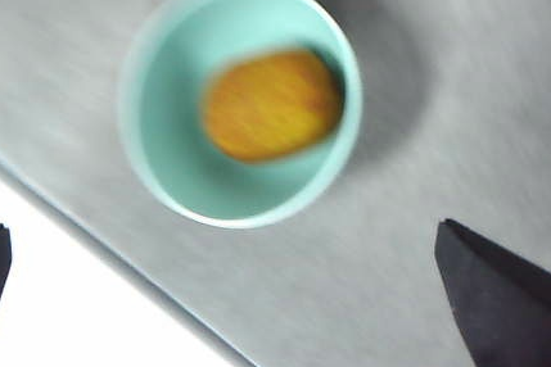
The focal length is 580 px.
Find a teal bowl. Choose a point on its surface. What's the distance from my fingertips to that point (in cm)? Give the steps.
Where the fingertips would meet: pixel (228, 239), depth ≈ 12.3 cm
Teal bowl: pixel (222, 19), depth ≈ 29.9 cm
Ahead = object depth - fingertip depth = 29.9 - 12.3 = 17.6 cm
Right of the fingertips ≈ -0.1 cm
Down from the fingertips ≈ -7.2 cm
Straight-line distance = √(ahead² + right² + down²) = √(17.6² + (-0.1)² + (-7.2)²) = 19.0 cm
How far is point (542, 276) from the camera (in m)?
0.095
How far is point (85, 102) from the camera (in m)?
0.378
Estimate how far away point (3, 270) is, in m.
0.120
